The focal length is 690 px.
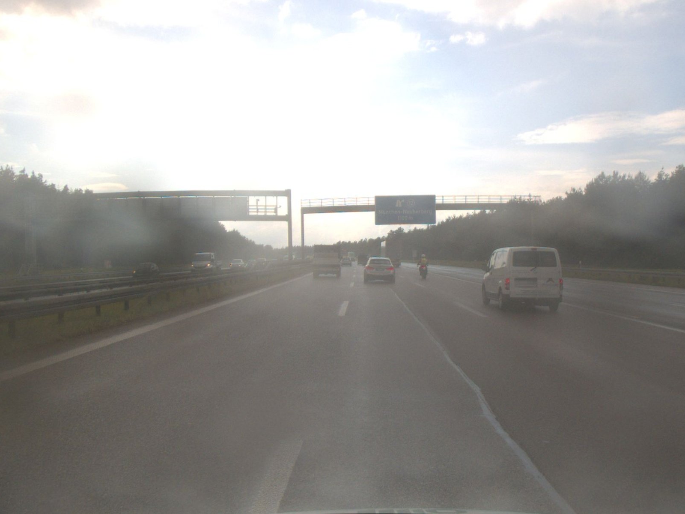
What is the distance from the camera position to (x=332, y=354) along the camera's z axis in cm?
1074

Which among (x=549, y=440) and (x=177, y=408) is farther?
(x=177, y=408)

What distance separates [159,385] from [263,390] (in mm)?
1280

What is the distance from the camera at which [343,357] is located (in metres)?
10.6

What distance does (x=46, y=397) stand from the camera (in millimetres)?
7312

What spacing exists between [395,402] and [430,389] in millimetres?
796

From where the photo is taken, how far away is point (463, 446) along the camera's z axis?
214 inches

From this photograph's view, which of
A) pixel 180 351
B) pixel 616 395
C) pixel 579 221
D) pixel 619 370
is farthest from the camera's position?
pixel 579 221

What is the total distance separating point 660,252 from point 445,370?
7186cm

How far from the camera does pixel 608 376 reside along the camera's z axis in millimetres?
8651

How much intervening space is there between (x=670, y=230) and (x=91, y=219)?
62440 millimetres

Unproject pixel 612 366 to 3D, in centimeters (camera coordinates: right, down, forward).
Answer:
(373, 145, 940)

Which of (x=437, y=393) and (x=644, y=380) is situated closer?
(x=437, y=393)

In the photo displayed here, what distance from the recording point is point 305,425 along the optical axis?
6295mm

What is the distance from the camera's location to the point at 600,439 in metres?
5.73

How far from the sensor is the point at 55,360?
10083mm

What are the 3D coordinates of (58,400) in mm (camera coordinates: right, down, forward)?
(-2935, 1411, 7312)

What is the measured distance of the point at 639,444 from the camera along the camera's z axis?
5.56 meters

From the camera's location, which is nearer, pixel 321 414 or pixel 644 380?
pixel 321 414

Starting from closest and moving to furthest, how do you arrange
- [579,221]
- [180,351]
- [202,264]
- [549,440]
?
[549,440] < [180,351] < [579,221] < [202,264]

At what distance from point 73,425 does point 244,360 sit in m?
3.97

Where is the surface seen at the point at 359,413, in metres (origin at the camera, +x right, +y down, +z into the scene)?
(0.17, 1.47, 6.84)

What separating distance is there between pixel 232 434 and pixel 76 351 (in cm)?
612
